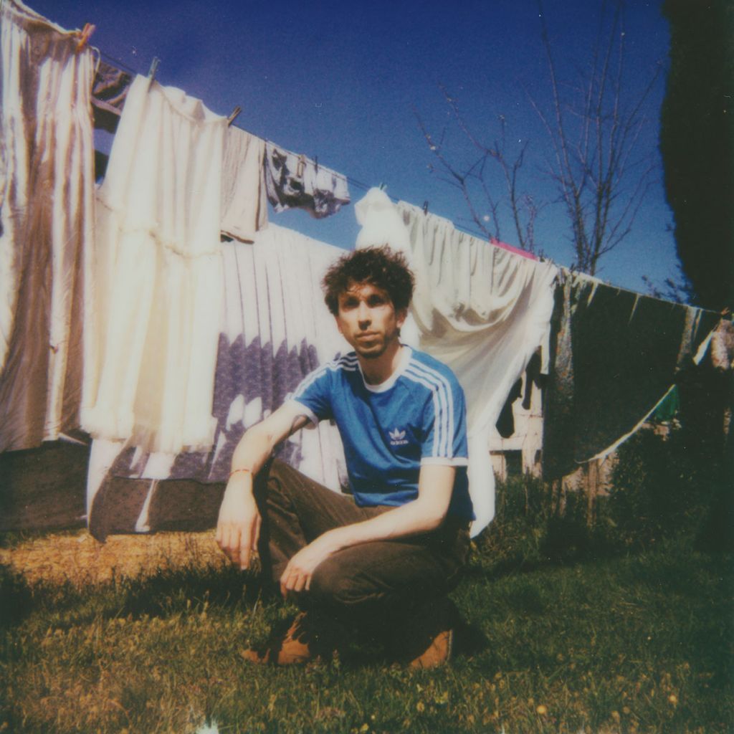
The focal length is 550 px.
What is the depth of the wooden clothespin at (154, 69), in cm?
238.5
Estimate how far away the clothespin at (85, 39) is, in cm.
213.3
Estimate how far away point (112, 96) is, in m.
2.322
